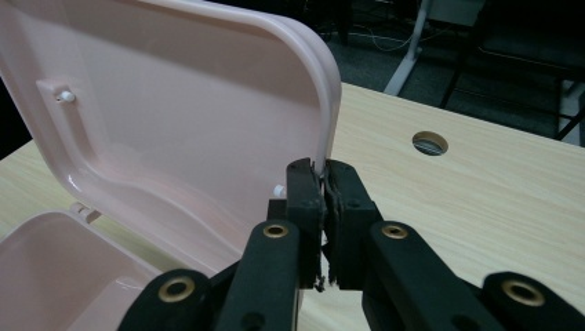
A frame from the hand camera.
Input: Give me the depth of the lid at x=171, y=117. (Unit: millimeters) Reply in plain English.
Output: The depth is 185 mm.
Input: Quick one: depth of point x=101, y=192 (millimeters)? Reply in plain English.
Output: Roughly 233 mm.
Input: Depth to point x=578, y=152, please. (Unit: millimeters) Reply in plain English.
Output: That's 413 mm.
